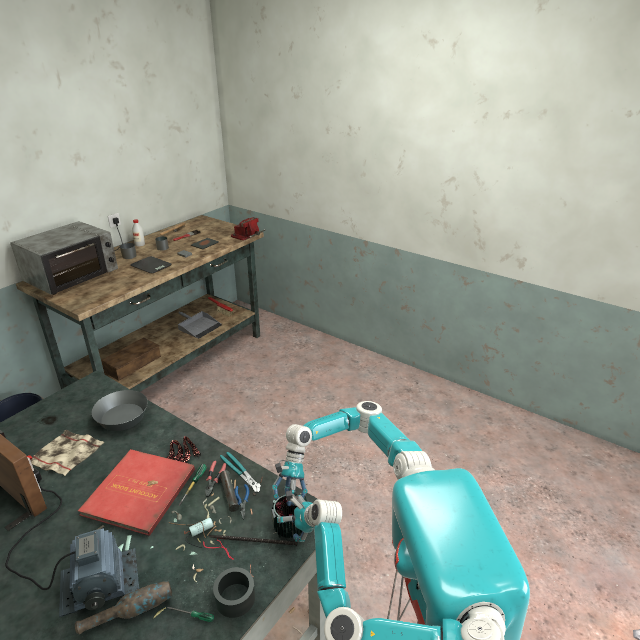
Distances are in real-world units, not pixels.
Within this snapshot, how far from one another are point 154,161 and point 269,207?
0.913 meters

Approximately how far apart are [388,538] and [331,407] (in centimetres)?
105.4

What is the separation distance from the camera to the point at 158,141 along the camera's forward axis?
3.679 m

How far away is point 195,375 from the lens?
12.705 ft

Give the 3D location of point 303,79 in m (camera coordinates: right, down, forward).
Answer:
(-0.109, -1.586, 3.491)

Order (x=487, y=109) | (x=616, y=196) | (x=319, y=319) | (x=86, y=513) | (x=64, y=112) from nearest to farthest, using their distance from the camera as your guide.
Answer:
(x=86, y=513), (x=616, y=196), (x=487, y=109), (x=64, y=112), (x=319, y=319)

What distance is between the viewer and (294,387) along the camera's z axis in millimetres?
3748

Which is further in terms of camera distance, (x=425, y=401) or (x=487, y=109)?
(x=425, y=401)

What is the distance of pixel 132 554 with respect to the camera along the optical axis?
164.5cm

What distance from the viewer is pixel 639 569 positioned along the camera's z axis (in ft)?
8.308

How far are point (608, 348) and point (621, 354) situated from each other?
2.86 inches

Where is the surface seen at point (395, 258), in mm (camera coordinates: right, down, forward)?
(520, -424, 3649)

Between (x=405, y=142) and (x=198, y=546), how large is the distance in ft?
8.409

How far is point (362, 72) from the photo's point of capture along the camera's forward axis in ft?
10.584

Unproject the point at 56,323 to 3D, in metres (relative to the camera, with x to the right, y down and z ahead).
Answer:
(-1.724, 0.023, 3.463)

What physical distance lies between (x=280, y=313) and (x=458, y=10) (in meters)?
2.632

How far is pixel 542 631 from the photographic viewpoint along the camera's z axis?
2282 millimetres

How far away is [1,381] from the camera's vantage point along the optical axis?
3278mm

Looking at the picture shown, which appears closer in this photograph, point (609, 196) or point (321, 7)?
point (609, 196)

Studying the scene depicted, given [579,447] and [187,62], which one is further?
[187,62]

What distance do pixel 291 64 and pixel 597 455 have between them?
312.8 cm

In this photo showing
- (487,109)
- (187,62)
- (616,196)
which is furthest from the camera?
(187,62)

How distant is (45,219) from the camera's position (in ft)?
10.492
